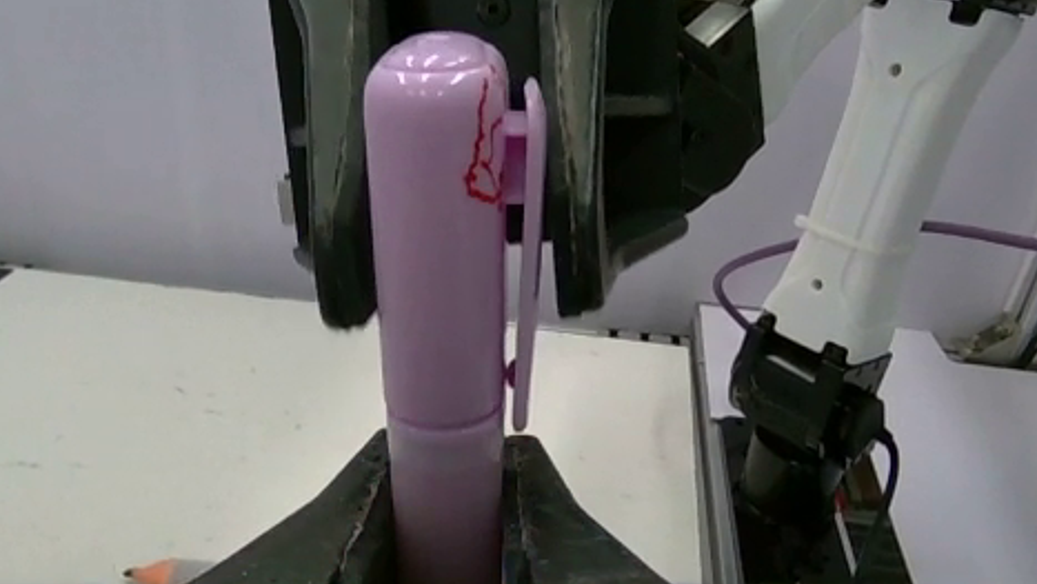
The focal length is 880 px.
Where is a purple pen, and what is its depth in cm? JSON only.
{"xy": [434, 101], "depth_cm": 8.5}
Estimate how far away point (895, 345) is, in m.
0.817
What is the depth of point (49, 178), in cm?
87.1
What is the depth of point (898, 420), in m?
0.712
